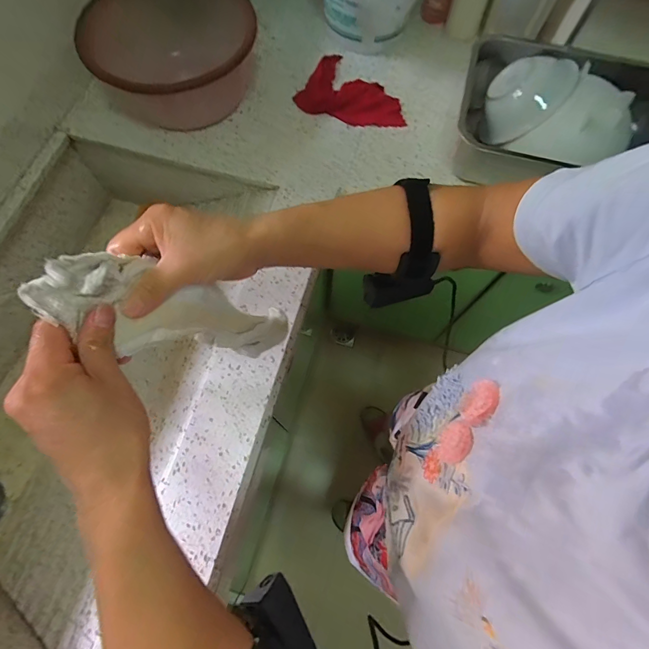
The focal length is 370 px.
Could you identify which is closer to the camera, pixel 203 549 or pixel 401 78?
pixel 203 549

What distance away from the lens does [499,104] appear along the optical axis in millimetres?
646

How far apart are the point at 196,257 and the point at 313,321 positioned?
105.2 centimetres

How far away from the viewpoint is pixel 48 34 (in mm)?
650

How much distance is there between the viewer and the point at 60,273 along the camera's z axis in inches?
8.78

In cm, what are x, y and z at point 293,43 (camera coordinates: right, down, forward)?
(-6.8, -61.5, 80.2)

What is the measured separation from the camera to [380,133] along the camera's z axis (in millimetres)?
719

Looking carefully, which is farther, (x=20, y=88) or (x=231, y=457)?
(x=20, y=88)

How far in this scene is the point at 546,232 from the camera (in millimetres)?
255

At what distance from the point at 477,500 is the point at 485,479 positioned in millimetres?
15

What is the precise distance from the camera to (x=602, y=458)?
0.168 m

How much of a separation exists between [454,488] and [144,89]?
0.709 meters

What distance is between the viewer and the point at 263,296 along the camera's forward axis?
59.7 centimetres

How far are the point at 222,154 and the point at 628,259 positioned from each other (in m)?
0.668

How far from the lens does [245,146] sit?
701 millimetres

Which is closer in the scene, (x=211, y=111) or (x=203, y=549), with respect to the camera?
(x=203, y=549)

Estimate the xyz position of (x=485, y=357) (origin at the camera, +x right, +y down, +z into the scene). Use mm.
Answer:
(130, 26, 296)

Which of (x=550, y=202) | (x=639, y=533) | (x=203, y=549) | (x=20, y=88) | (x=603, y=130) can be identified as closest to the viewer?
(x=639, y=533)

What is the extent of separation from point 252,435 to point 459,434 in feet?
1.083

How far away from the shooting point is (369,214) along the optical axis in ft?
0.988

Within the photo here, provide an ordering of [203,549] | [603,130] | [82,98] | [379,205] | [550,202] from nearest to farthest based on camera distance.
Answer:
[550,202] → [379,205] → [203,549] → [603,130] → [82,98]

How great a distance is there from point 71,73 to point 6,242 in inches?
13.40

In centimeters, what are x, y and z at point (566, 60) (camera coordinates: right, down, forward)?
(41.2, -45.0, 62.4)
